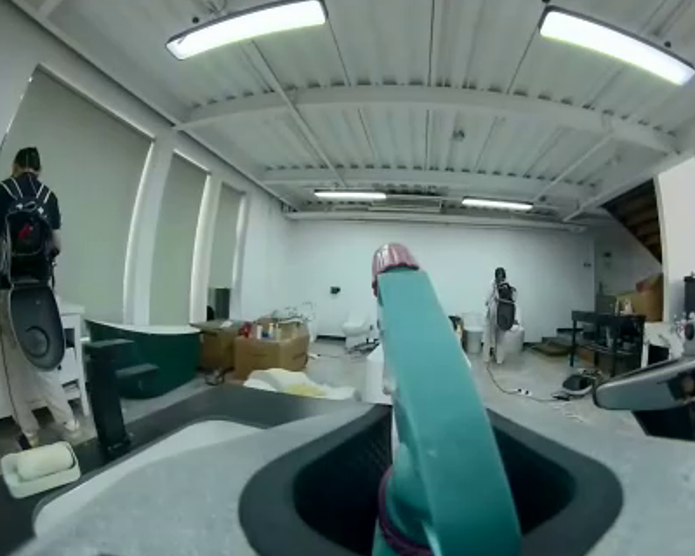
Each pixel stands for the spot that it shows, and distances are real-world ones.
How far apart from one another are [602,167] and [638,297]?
1.943 metres

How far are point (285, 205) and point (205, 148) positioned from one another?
7.295ft

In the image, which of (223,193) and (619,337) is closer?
(619,337)

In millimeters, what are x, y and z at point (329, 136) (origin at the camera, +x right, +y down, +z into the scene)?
(-301, -1780, 3188)

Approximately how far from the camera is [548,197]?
11.771ft

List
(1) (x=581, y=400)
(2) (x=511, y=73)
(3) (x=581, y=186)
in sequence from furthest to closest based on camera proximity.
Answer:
(3) (x=581, y=186), (1) (x=581, y=400), (2) (x=511, y=73)

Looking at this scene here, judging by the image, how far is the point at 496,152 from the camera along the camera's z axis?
281.6cm

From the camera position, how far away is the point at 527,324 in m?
4.432

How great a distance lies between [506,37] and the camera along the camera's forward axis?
127.4 centimetres

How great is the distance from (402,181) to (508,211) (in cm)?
238.9

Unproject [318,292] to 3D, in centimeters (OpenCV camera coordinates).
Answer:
(-58.7, 29.8, 548.7)

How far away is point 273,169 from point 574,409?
205.24 inches

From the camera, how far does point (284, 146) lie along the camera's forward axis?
3570mm

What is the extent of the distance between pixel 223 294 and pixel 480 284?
4643 mm

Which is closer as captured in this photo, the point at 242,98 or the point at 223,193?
the point at 242,98

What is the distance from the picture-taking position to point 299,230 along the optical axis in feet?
18.486

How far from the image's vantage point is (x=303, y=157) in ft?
12.608

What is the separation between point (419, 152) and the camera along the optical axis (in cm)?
322.3

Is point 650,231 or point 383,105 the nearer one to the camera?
point 383,105

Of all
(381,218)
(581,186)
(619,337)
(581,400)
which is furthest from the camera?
(381,218)

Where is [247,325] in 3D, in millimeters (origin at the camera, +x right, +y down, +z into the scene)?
(-1176, 546, 3127)

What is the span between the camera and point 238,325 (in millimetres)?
3328

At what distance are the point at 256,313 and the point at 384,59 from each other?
425.4 cm
